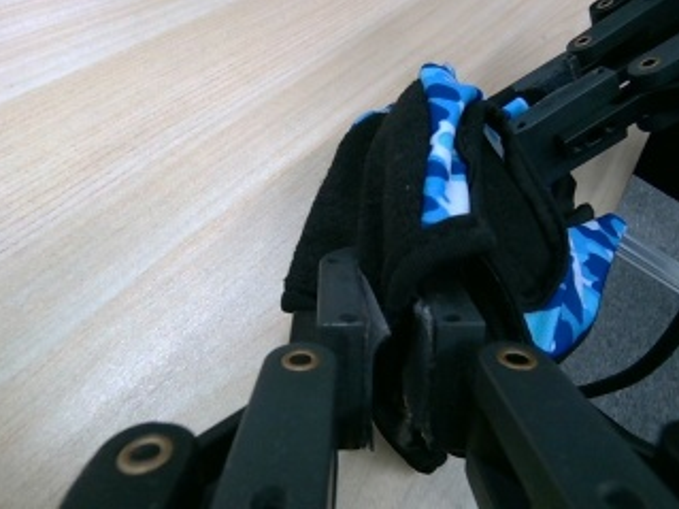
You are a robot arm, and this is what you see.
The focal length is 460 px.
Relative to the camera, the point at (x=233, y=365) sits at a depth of 120 millimetres.
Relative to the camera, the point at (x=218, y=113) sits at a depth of 170 millimetres.
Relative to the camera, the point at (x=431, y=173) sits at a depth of 84 millimetres.
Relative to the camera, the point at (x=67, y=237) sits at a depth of 129 millimetres.
